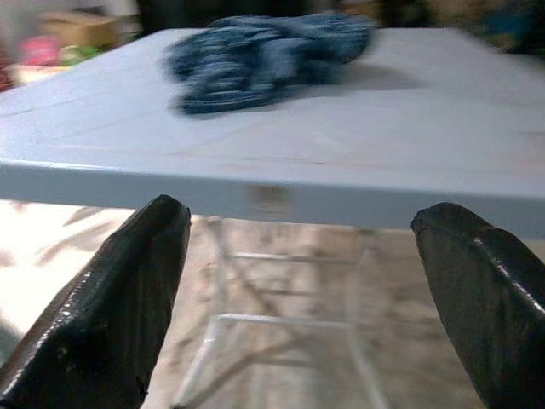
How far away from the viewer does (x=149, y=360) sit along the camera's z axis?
75mm

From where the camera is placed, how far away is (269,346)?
957 mm

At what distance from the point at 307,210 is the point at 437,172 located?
11.3 centimetres

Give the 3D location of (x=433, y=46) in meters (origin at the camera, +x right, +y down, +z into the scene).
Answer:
(0.357, -0.337, 0.756)

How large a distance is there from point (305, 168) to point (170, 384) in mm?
822

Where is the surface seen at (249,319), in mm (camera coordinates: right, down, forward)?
(-60, 340, 983)

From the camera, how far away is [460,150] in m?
0.33

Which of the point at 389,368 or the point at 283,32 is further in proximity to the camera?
the point at 389,368

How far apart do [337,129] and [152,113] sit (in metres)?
0.20

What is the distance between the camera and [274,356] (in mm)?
935

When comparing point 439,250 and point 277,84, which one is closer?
point 439,250

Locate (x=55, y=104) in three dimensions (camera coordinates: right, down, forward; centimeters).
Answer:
(-25.5, -11.4, 41.0)

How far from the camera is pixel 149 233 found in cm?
7.5

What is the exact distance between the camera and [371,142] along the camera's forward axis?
32.8 cm

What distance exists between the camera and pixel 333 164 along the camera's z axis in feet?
0.96

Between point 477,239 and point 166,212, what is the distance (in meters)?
0.07

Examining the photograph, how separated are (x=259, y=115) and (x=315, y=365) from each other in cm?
75.4

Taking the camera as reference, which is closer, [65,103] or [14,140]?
[14,140]

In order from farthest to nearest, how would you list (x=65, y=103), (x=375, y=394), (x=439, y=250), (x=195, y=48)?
(x=375, y=394), (x=195, y=48), (x=65, y=103), (x=439, y=250)

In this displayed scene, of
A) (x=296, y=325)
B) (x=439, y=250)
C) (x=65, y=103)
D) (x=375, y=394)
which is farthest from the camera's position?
(x=296, y=325)

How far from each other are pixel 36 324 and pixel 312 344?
3.219ft

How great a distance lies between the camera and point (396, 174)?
0.28 meters

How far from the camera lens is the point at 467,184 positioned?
0.907ft
